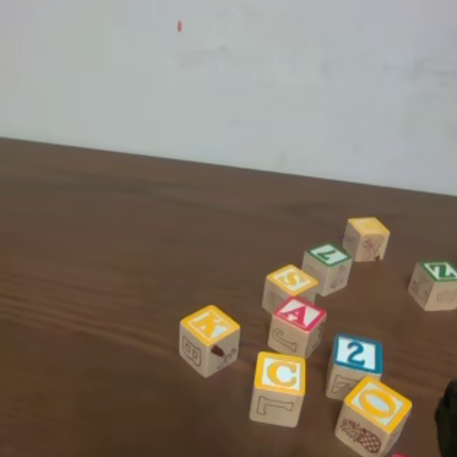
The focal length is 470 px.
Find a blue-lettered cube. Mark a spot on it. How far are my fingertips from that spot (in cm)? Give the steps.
Where the fingertips would meet: at (202, 408), depth ≈ 9.5 cm
Blue-lettered cube: at (356, 359), depth ≈ 29.2 cm
Forward = object depth - fingertip depth = 29.2 - 9.5 = 19.7 cm
Right of the fingertips ≈ 9.4 cm
Down from the fingertips ≈ 3.9 cm
Straight-line distance = √(forward² + right² + down²) = √(19.7² + 9.4² + 3.9²) = 22.2 cm
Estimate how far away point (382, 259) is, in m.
0.448
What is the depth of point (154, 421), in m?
0.282
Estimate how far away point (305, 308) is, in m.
0.333
